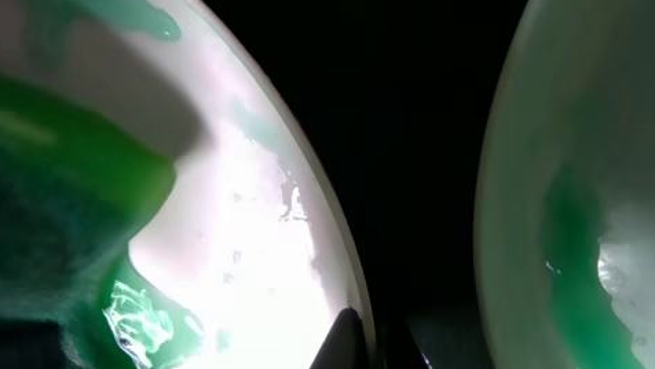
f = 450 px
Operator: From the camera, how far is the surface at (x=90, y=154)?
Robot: about 11.0 centimetres
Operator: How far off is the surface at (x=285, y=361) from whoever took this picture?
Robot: about 10.9 centimetres
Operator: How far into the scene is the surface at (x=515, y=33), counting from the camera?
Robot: about 7.6 centimetres
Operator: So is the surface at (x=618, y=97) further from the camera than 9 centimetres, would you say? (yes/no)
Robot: no
